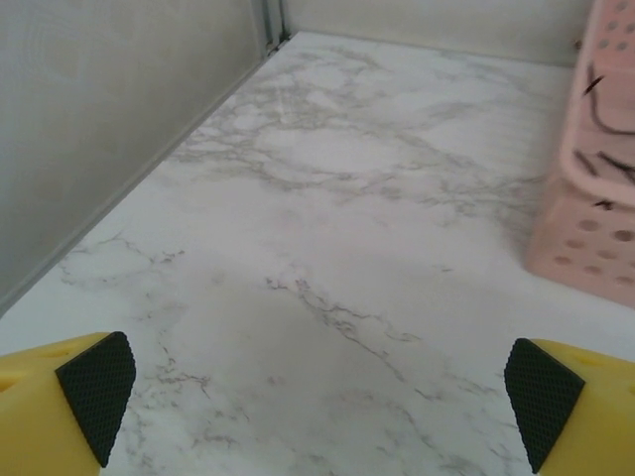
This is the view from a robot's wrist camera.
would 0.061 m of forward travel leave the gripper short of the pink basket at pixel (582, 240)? yes
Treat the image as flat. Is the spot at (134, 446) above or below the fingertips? below
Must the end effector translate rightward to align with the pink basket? yes
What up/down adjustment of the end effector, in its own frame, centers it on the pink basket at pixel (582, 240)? down: 0.021 m
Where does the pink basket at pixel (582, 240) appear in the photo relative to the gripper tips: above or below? above
